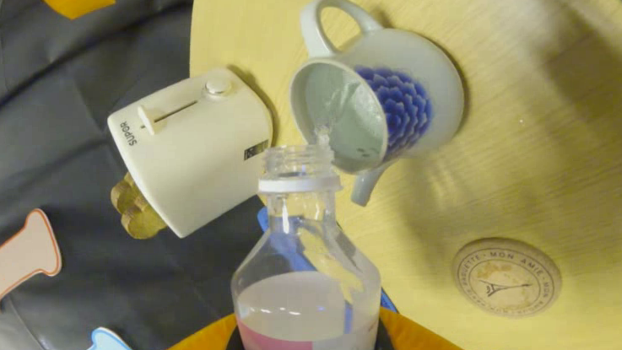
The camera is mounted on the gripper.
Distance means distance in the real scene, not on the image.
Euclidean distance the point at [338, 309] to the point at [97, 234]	459 mm.
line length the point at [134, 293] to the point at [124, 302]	29 mm.
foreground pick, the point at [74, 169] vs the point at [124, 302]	The point at [124, 302].
